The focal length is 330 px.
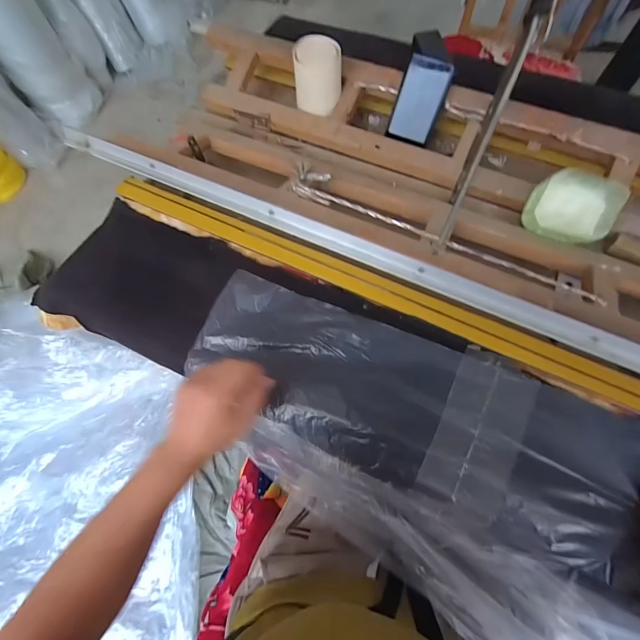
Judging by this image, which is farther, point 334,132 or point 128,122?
point 128,122

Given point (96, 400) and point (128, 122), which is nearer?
point (96, 400)

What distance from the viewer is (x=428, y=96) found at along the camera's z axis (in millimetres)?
521

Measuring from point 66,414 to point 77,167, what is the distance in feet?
4.223

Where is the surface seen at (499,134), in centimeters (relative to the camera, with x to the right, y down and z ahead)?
(29.6, -30.6, 54.5)

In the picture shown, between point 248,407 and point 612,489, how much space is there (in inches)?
16.95

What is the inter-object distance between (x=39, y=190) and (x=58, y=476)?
1382 mm

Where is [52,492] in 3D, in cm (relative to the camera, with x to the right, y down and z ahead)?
(-86.5, 55.8, 107.0)

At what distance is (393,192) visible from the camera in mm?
501

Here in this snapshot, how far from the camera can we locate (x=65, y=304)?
0.528m

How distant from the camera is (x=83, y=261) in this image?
541 millimetres

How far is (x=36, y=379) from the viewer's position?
109.0 centimetres

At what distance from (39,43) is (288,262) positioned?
204.0 cm

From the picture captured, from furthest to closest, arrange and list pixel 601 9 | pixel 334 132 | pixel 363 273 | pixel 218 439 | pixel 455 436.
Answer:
pixel 601 9 > pixel 334 132 > pixel 363 273 > pixel 455 436 > pixel 218 439

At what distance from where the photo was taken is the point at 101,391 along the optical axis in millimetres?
1148

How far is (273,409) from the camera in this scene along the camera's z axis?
439mm

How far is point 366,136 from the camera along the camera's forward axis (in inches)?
21.89

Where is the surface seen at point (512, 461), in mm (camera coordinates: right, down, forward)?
(231, 170, 398)

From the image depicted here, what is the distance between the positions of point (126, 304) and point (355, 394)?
0.393 meters

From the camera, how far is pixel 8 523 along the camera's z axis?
1059mm

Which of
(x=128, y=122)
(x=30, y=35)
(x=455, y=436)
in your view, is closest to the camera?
(x=455, y=436)

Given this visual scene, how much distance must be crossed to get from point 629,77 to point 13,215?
2.436 metres
